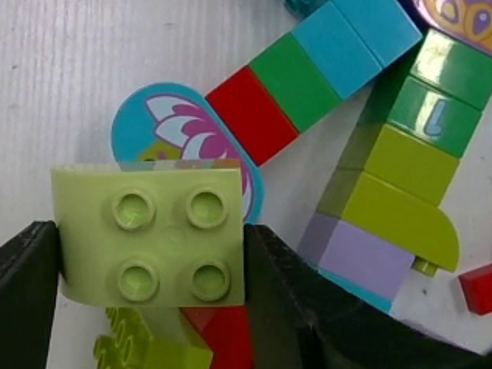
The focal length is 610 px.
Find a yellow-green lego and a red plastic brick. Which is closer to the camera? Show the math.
Yellow-green lego: at (152, 363), depth: about 17.5 cm
Red plastic brick: at (252, 115), depth: about 21.4 cm
Comparison: 17.5 < 21.4
Closer: yellow-green lego
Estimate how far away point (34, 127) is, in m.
0.240
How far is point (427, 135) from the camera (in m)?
0.218
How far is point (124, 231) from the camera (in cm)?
14.0
